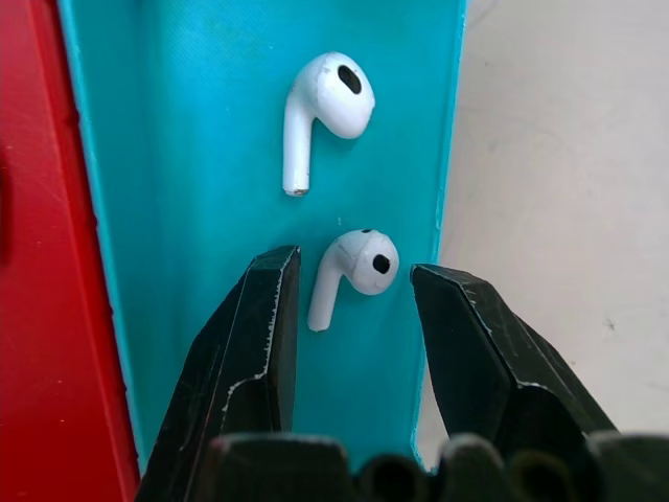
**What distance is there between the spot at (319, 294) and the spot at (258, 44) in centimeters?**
5.9 cm

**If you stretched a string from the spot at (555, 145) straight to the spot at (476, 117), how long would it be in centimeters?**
2.6 cm

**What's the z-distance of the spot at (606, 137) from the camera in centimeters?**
11.4 cm

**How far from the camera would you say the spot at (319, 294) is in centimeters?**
10.3 cm

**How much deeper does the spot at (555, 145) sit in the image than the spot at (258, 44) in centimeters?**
2.2 cm

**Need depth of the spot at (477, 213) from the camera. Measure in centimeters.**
11.2 cm

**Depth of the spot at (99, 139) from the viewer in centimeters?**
6.7 cm

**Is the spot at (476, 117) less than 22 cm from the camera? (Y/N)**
Y

